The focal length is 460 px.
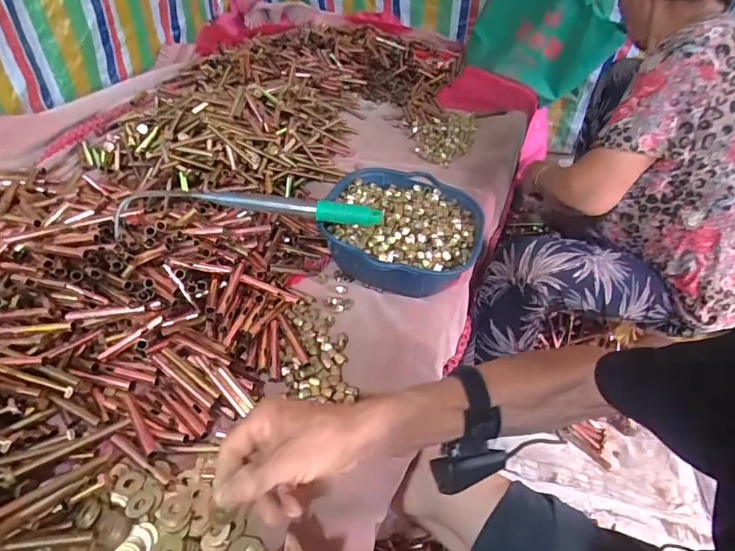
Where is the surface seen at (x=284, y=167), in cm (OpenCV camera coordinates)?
(-14.6, -18.9, 80.7)

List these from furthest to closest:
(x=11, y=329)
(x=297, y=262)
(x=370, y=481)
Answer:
(x=297, y=262)
(x=11, y=329)
(x=370, y=481)

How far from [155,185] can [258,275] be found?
1.014 feet

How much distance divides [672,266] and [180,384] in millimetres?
785

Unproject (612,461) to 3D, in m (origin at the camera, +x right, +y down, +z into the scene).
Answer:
(0.509, 0.388, 0.953)

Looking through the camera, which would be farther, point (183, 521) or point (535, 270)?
point (535, 270)

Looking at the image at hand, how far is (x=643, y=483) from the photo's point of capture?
92.0 cm

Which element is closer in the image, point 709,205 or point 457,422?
point 457,422

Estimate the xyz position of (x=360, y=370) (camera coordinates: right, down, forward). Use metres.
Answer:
(-0.008, 0.114, 0.551)

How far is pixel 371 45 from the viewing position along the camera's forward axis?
126.8 cm

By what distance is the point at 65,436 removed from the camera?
0.463m

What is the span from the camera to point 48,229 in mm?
572

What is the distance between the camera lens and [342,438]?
0.360 meters

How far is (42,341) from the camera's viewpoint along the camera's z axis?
19.69 inches

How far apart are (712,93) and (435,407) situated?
0.651 metres

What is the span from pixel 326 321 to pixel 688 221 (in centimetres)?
61.7

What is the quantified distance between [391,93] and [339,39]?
0.258m

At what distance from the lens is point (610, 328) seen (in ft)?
3.373

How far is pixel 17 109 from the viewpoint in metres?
0.939

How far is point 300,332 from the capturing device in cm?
57.7

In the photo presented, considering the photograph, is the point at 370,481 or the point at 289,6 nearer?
the point at 370,481

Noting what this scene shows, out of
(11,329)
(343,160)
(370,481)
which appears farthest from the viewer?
(343,160)

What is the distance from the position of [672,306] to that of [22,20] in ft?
4.376
